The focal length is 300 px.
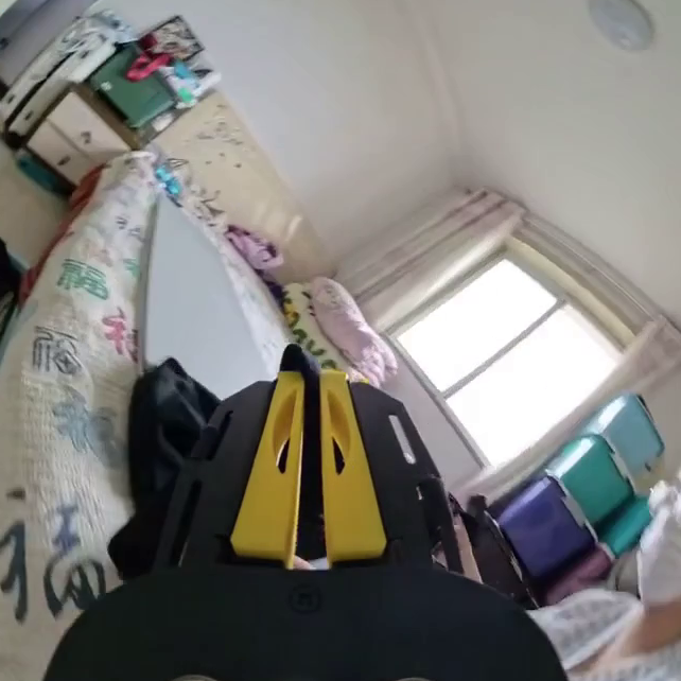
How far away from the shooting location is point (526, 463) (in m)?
1.60

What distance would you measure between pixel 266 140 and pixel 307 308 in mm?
1381

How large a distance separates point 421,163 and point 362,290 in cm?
147.1

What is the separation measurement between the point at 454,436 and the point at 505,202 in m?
2.37

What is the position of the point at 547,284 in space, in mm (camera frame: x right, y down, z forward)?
(2016, -566, 2498)

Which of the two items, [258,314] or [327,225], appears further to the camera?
[327,225]

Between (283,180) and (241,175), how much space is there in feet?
1.29

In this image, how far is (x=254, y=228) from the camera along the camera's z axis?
2.37 meters

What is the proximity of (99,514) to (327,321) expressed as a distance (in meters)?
1.92

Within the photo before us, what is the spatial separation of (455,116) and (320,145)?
4.757 feet

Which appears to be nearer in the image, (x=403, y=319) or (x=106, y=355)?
(x=106, y=355)

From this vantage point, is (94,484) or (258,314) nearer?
(94,484)

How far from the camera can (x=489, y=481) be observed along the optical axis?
5.345ft

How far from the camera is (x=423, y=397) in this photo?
226.6cm

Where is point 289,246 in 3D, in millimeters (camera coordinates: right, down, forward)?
(-469, -882, 2692)

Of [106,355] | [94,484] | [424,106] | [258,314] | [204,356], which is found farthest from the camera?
[424,106]

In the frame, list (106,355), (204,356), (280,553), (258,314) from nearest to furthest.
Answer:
1. (280,553)
2. (106,355)
3. (204,356)
4. (258,314)

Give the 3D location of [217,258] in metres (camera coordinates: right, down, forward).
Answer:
(-0.628, -0.436, 1.437)

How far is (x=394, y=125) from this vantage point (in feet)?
7.56

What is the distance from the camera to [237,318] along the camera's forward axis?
1.05m

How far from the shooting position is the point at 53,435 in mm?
203

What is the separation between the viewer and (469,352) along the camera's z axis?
8.422ft

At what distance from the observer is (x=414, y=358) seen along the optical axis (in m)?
2.75
